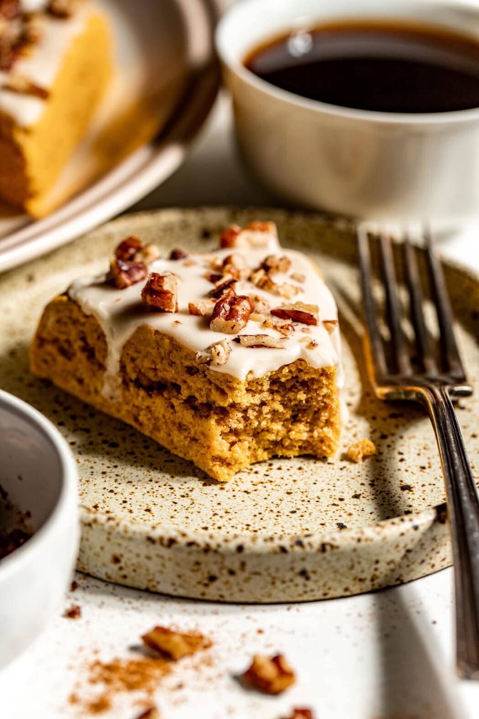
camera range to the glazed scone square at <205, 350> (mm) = 328
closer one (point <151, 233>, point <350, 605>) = point <350, 605>
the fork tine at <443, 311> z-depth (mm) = 384
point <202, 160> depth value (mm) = 508
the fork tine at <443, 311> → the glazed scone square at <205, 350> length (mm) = 87
